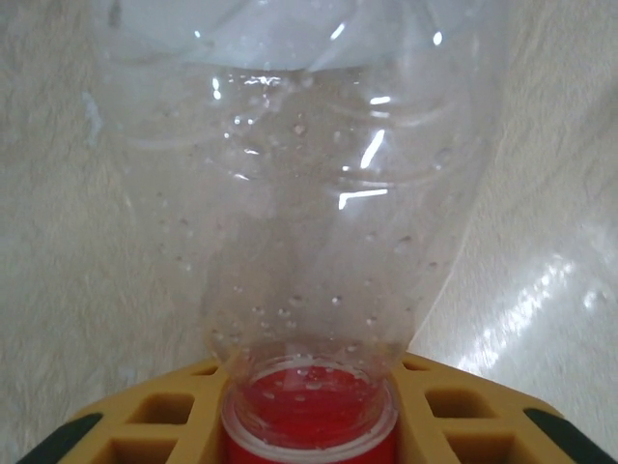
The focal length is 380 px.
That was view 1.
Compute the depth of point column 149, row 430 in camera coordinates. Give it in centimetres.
Looking through the camera, point column 149, row 430 is about 5.8 centimetres away.
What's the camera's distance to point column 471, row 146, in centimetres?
Point column 471, row 146 is at a depth of 9.8 centimetres.
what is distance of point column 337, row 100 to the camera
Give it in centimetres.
In camera coordinates, point column 337, row 100 has a depth of 9.7 centimetres.
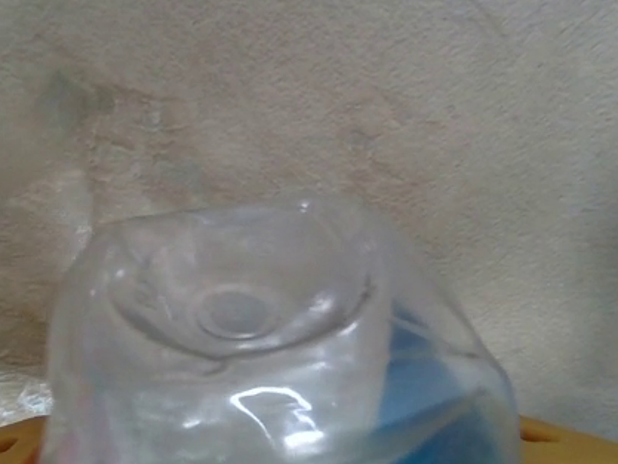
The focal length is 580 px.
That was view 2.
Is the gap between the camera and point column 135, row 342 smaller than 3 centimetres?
no
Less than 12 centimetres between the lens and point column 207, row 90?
yes
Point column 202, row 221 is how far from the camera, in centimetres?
Relative to the camera, point column 202, row 221 sits at a depth of 8.9 centimetres.
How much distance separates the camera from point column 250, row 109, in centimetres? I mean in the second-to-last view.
The depth of point column 250, row 109 is 9.7 centimetres.
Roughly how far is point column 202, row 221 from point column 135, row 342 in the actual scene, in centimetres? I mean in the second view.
The direct distance between point column 202, row 221 and point column 135, row 342 works out to 2.2 centimetres.
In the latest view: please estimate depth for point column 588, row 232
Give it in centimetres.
By my estimate, point column 588, row 232 is 10.8 centimetres from the camera.
